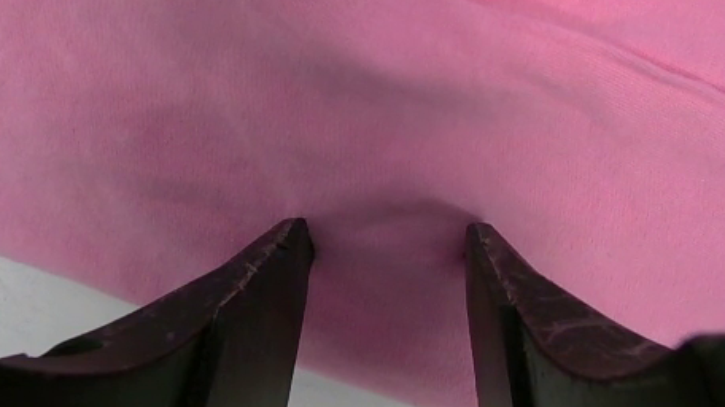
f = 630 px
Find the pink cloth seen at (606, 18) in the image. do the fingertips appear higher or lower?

Lower.

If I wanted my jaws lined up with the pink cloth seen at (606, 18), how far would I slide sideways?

Right by 5.0 centimeters.

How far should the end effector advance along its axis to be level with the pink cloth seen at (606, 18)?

3.3 centimeters.

